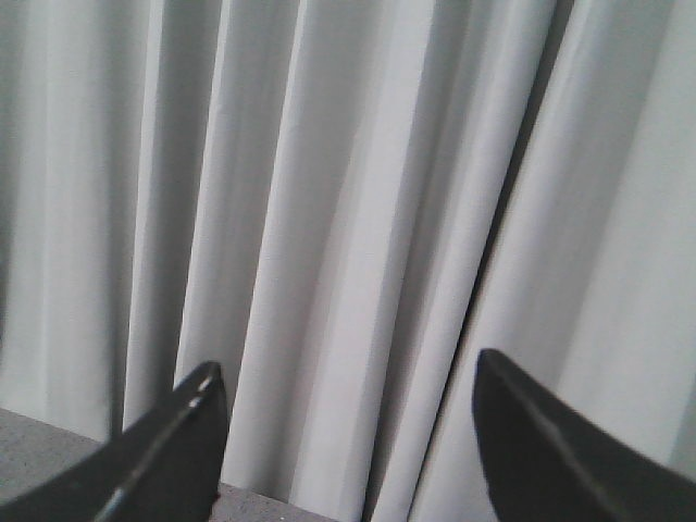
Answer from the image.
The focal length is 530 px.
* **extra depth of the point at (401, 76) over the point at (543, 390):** 0.456 m
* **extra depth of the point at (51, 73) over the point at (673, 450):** 0.107 m
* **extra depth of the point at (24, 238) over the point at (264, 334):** 0.102 m
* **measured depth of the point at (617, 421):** 0.569 m
